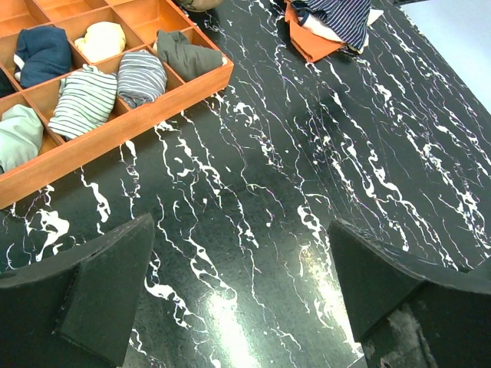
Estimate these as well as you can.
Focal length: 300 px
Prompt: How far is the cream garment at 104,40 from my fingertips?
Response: about 0.391 m

